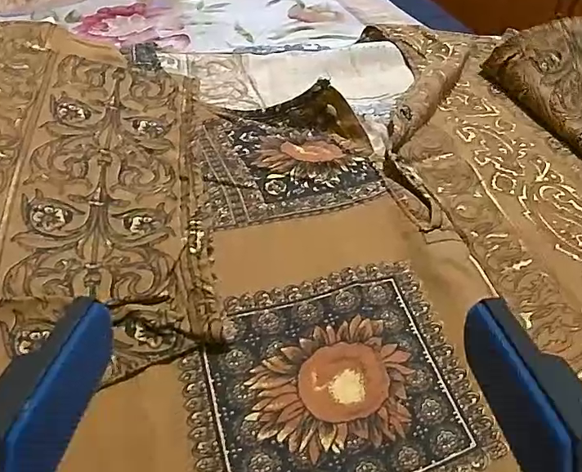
Pixel (553, 225) vs pixel (39, 181): is the first one farther from the camera? -> yes
Tell me how far into the scene the sunflower panel @ (335, 385) sits, measured from the camera. -> 17.5 centimetres
Depth order question: does pixel (522, 161) come after pixel (248, 2) going away from the camera? -> no
From where this photo was taken, how far away is pixel (453, 165)? -> 27.0 centimetres
What's the range from the camera to pixel (344, 131)? -> 28.2 centimetres
